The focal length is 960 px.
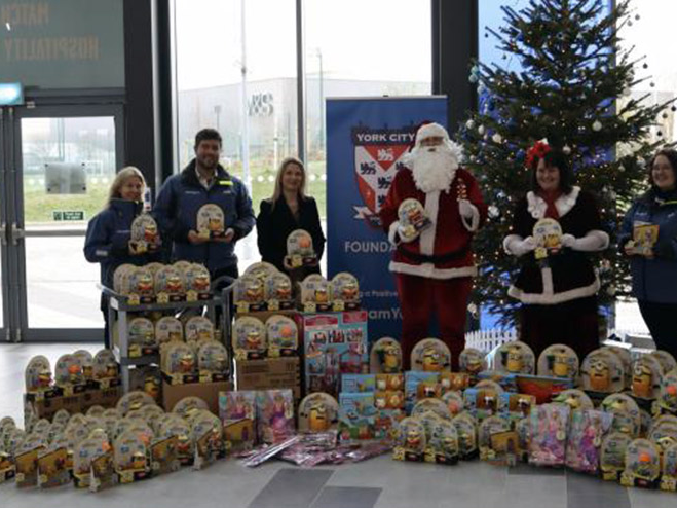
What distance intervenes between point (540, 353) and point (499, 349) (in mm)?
226

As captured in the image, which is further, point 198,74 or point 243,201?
point 198,74

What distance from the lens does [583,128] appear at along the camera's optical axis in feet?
19.5

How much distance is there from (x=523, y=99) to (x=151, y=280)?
2.61 m

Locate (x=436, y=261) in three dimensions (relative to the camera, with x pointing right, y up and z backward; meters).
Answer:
(0.54, -0.04, -5.33)

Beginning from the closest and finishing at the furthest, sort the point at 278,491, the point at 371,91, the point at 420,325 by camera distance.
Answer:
the point at 278,491 → the point at 420,325 → the point at 371,91

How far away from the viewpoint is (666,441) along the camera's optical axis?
415 cm

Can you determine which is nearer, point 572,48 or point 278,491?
point 278,491

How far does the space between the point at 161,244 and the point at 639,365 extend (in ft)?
8.91

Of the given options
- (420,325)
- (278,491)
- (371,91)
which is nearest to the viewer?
(278,491)

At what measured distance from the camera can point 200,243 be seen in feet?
18.9

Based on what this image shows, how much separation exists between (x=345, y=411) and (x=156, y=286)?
1.20m

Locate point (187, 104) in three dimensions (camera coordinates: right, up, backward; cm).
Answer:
(-136, 135, -871)

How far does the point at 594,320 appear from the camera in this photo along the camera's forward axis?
16.9ft

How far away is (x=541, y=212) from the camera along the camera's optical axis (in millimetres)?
5127

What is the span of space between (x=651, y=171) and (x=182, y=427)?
284 centimetres

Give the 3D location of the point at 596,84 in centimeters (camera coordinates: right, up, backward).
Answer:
(161, 106, -599)

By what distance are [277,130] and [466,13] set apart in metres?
1.93

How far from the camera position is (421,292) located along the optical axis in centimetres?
541

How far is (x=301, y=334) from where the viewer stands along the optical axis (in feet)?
17.1

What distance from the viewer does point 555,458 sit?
14.3 feet

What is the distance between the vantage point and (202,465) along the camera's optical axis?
4539mm
